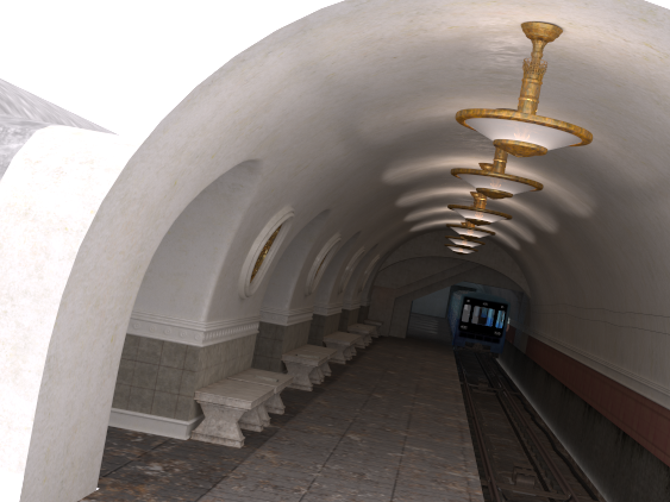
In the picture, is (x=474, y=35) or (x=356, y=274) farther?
(x=356, y=274)

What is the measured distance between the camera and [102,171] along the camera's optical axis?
28.9 feet

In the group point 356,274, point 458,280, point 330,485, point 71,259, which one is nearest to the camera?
point 71,259

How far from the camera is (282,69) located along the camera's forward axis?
7.52 m

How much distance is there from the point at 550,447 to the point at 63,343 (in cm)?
1750

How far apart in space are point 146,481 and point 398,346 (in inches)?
933

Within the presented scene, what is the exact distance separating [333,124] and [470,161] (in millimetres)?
6061

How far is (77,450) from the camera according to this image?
7648 millimetres

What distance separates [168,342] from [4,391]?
277 cm

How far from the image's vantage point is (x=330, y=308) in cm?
2345

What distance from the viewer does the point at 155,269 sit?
11064 millimetres

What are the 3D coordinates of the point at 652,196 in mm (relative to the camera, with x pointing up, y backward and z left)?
(609, -11588, -3544)

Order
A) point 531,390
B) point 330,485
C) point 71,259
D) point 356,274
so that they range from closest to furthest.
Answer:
point 71,259 → point 330,485 → point 356,274 → point 531,390

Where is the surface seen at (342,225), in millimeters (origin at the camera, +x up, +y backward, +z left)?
(439, -18228, -127)

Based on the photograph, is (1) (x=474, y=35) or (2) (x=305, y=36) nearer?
(2) (x=305, y=36)

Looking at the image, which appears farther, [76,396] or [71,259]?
[71,259]

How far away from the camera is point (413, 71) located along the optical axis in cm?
919

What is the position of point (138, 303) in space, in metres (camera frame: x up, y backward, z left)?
(-0.55, -11.09, 2.02)

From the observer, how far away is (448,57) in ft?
28.9

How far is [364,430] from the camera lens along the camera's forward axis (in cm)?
1379

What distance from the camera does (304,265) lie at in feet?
55.9

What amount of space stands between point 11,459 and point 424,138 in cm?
682

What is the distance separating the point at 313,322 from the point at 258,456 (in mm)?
12233
